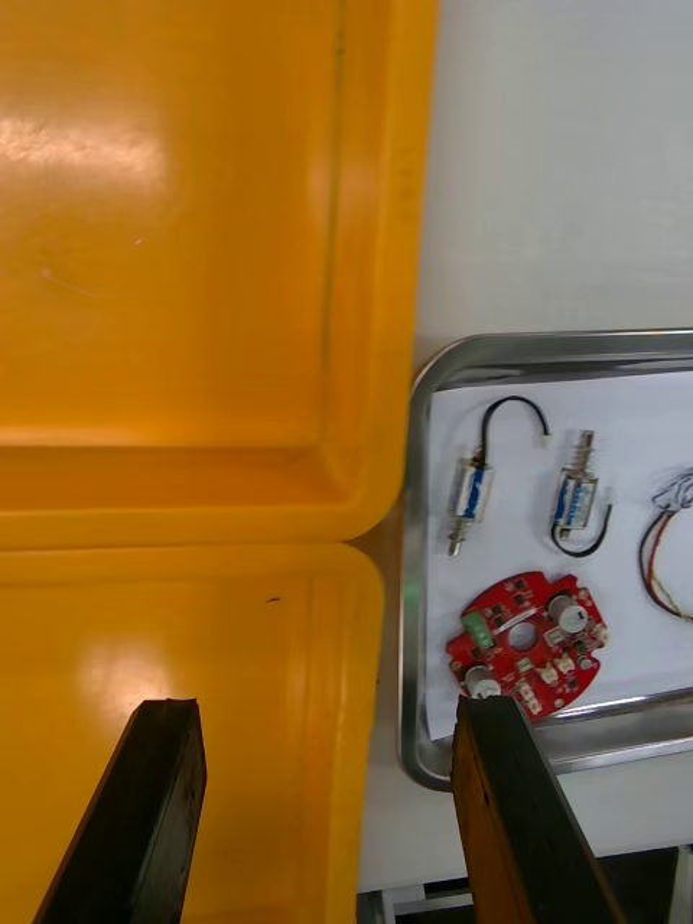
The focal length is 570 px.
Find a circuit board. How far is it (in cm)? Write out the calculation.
Location: (542, 646)
Edge pixels: (458, 682), (599, 611)
Apparent span = √((599 - 458)² + (682 - 611)²) = 158 px
True span ≈ 9.1 cm
Distance from the camera = focal length · true span / apparent span = 570 · 9.1 / 158 = 32.8 cm
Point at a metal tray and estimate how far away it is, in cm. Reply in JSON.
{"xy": [663, 724], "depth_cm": 34.9}
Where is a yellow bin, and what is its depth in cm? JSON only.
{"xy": [208, 275], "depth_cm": 25.1}
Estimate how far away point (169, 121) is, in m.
0.23
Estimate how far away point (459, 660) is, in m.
0.33
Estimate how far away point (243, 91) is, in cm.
23.4
